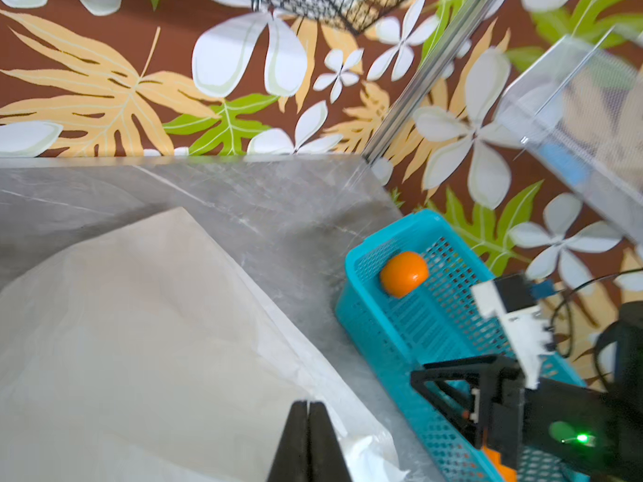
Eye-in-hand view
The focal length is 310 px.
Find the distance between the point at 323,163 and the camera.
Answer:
The depth of the point at 323,163 is 66.5cm.
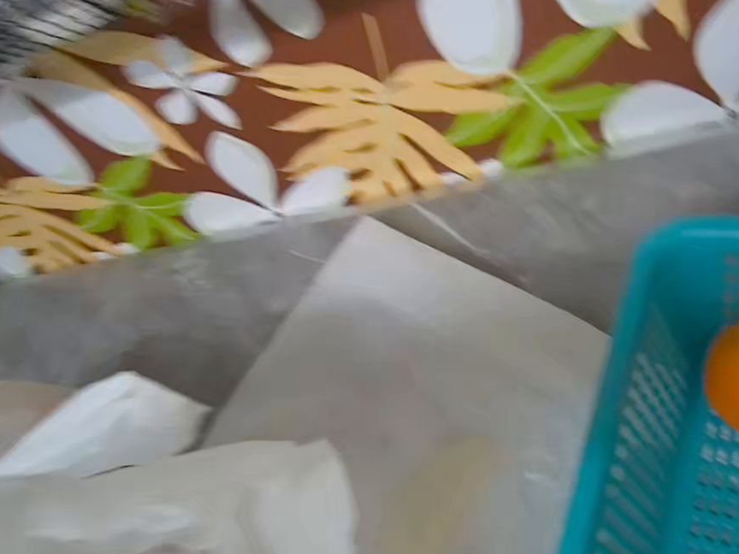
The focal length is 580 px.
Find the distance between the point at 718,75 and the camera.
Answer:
The depth of the point at 718,75 is 46.4cm.
